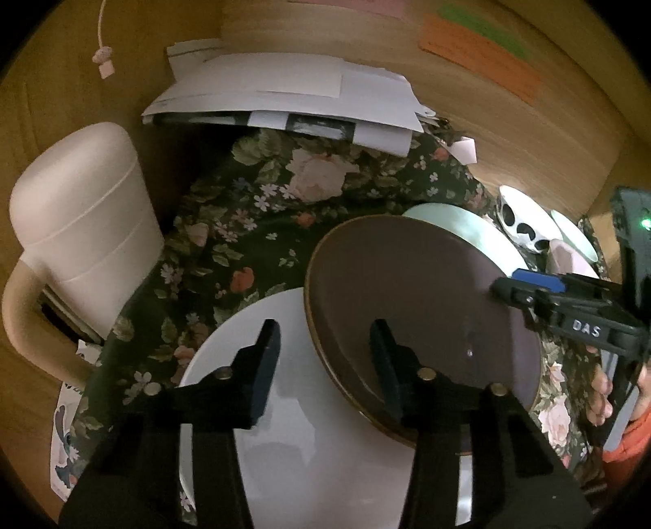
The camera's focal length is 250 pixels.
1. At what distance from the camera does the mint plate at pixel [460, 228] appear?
The mint plate at pixel [460, 228] lies at roughly 27.3 cm from the camera.
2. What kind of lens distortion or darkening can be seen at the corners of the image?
Fisheye distortion with dark corners
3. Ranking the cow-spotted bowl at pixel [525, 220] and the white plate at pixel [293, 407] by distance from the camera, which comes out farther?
Between the cow-spotted bowl at pixel [525, 220] and the white plate at pixel [293, 407], the one lying at greater depth is the cow-spotted bowl.
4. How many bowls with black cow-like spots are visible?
There is one bowl with black cow-like spots.
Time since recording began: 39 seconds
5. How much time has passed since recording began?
39 seconds have passed since recording began.
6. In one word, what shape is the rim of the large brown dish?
Round
